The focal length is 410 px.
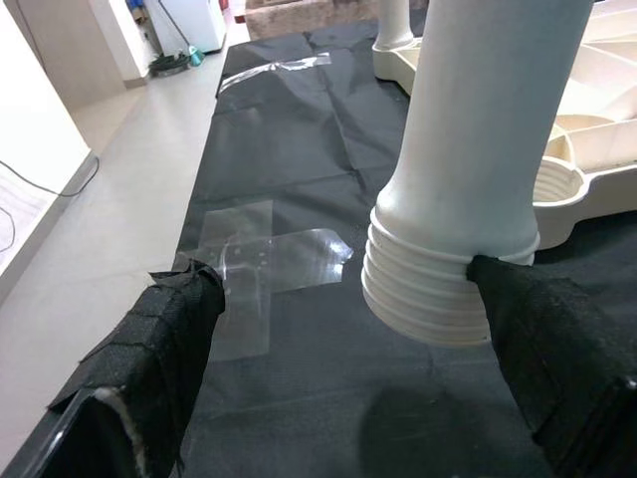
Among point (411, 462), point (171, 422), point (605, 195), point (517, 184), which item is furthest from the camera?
point (605, 195)

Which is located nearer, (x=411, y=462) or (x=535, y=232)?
(x=535, y=232)

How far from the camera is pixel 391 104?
456 mm

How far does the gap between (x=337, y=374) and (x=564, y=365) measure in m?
0.149

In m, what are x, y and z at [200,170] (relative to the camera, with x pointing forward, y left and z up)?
(0.401, 0.123, 0.070)

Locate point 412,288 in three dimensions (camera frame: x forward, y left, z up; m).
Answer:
(0.122, -0.027, -0.015)

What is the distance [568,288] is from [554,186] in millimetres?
206

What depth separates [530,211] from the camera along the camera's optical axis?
0.376 ft

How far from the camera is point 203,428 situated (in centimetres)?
19.2

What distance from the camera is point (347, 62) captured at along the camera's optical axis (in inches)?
23.19

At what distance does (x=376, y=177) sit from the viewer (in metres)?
0.344

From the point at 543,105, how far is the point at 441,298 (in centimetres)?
5.8

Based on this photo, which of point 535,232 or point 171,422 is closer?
point 171,422

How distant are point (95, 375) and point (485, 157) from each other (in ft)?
0.319

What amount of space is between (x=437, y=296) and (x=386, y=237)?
23 millimetres

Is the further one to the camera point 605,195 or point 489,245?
point 605,195

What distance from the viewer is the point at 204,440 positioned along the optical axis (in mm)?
188

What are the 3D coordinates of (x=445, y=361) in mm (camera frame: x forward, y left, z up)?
(202, -62, -61)

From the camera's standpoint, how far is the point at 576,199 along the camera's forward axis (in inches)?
8.85

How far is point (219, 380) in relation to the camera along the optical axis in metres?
0.211

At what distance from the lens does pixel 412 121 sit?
11.5 cm

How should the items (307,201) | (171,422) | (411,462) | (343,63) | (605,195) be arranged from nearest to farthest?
(171,422) → (411,462) → (605,195) → (307,201) → (343,63)

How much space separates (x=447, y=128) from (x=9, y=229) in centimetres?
186.2
